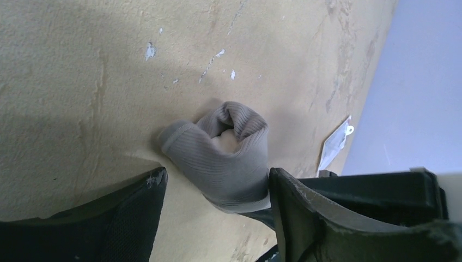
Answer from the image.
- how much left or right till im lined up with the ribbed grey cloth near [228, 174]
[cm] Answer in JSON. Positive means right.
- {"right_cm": 0.4}
